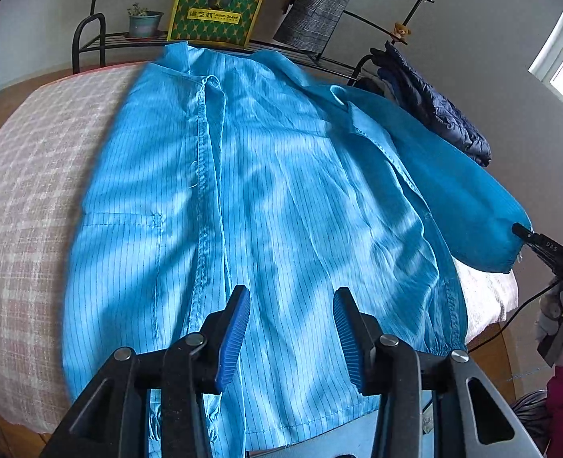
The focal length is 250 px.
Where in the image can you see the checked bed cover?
[21, 218]

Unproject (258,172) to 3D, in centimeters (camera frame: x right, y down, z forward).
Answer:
(-2.7, -6.5, 27.6)

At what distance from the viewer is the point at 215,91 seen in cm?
32.4

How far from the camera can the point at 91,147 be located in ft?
0.786

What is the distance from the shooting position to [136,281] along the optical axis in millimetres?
172

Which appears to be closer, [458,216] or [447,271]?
[447,271]

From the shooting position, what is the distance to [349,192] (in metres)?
0.326

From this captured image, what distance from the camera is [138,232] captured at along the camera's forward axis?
0.620ft

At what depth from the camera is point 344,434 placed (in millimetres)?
147

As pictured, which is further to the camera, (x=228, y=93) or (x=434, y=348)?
(x=228, y=93)

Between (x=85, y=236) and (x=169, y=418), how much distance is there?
18.8 cm

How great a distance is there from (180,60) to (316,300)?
0.460 metres

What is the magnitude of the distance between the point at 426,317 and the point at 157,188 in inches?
12.60

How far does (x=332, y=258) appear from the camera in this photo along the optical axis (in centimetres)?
25.4

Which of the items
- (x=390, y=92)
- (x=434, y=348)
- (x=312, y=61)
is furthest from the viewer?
(x=312, y=61)

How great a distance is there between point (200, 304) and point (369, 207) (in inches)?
9.85

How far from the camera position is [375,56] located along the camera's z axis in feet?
1.618

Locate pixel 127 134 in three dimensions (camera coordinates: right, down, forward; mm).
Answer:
(-188, -114, 241)
